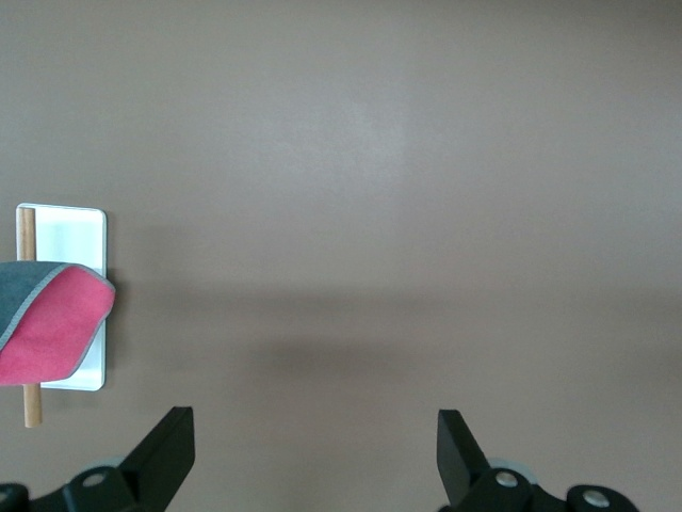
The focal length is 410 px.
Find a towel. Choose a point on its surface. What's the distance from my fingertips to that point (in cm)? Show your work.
Where the fingertips would meet: at (318, 416), depth ≈ 16.4 cm
Towel: at (53, 321), depth ≈ 44.1 cm
Forward = object depth − fingertip depth = 44.1 − 16.4 = 27.7 cm
Right of the fingertips ≈ -30.2 cm
Down from the fingertips ≈ 0.3 cm
Straight-line distance = √(forward² + right² + down²) = √(27.7² + (-30.2)² + 0.3²) = 41.0 cm
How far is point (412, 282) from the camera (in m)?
0.54
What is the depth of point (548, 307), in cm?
55.0
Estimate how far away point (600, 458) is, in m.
0.58
